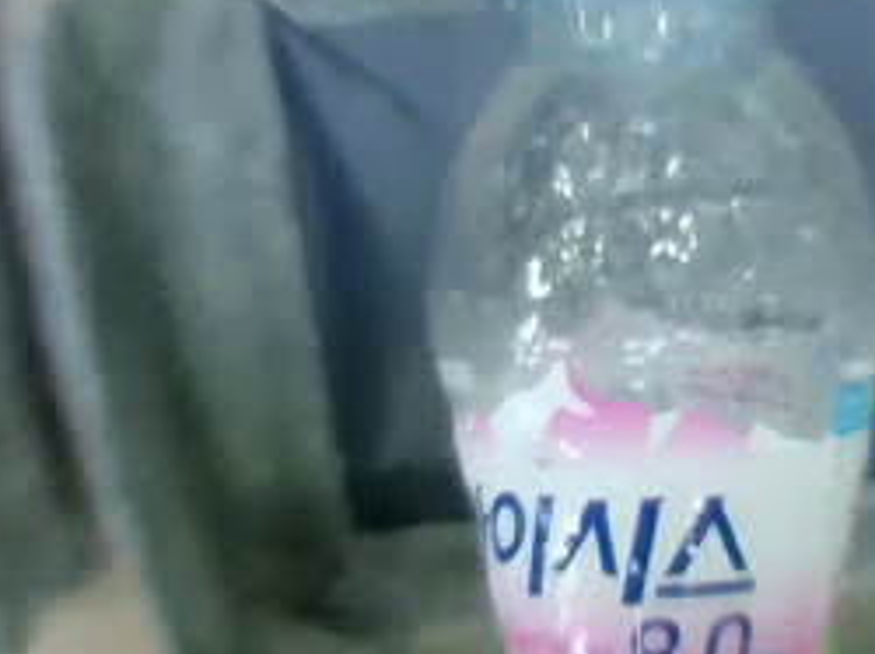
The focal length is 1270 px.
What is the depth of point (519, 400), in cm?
11.0
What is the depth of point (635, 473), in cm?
10.9
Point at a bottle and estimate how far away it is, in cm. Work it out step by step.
Position in the image: (663, 274)
Opposite edges: (460, 451), (866, 451)
Apparent size = 866 - 460 = 406 px
Actual size ~ 3.8 cm
Distance = focal length * actual size / apparent size = 1270 * 3.8 / 406 = 11.9 cm
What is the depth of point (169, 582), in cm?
32.2
